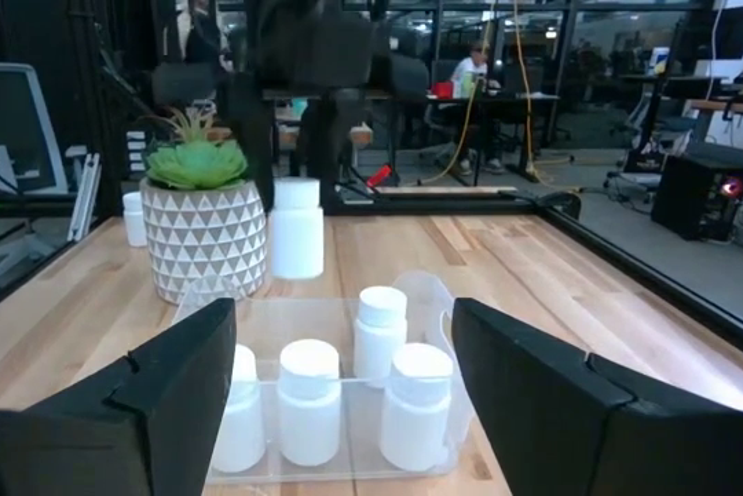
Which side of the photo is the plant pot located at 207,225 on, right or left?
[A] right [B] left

[B] left

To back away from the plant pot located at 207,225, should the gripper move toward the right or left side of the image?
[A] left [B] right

[B] right

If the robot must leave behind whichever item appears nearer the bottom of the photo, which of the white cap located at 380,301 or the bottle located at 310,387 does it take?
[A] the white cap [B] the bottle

[A] the white cap

